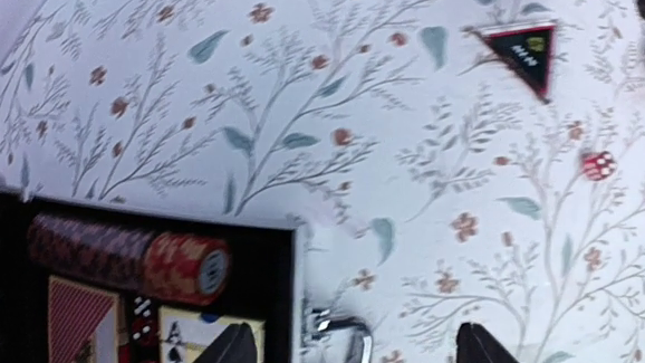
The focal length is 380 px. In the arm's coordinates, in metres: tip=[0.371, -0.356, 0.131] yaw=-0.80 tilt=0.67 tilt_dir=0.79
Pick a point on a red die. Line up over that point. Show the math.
Red die: pixel (598, 165)
Going straight down, the gripper lands at: (359, 285)
Gap right in the picture ~ 0.167 m
Gap up in the picture ~ 0.070 m
Picture right, in the arm's axes = (cos(yaw), sin(yaw)) = (cos(-0.80), sin(-0.80)) = (0.697, -0.717)
Picture up, in the arm's axes = (-sin(yaw), cos(yaw)) = (0.717, 0.697)
Move = gap right * picture right + gap up * picture up = 0.167 * (0.697, -0.717) + 0.070 * (0.717, 0.697) = (0.167, -0.071) m
New position = tip + move = (0.371, -0.356) + (0.167, -0.071) = (0.538, -0.427) m
Length of the move = sqrt(0.167**2 + (-0.071)**2) = 0.181 m
Lined up already (within 0.02 m)? 0.181 >= 0.02, so no
